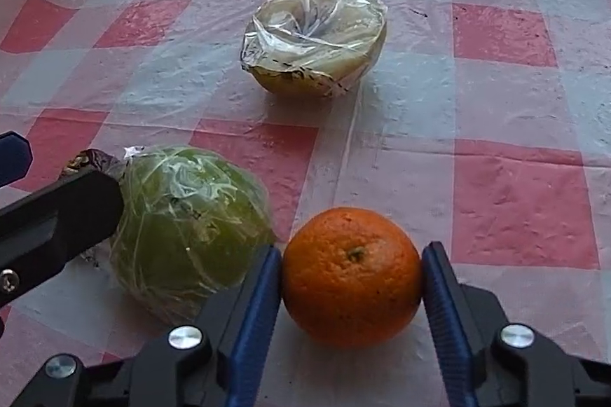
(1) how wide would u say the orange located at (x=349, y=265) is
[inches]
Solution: Roughly 1.4 in.
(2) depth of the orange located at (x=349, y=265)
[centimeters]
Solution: Around 10.8 cm.
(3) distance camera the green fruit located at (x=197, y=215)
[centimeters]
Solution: Depth: 12.1 cm.
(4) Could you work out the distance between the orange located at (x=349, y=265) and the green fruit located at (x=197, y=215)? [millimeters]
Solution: Close to 48 mm.
